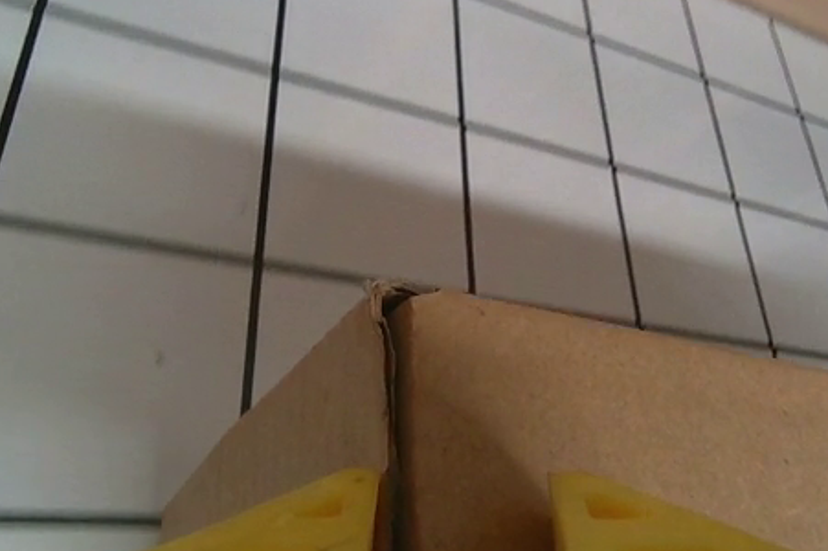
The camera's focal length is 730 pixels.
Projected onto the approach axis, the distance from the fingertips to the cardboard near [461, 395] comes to 11 mm.
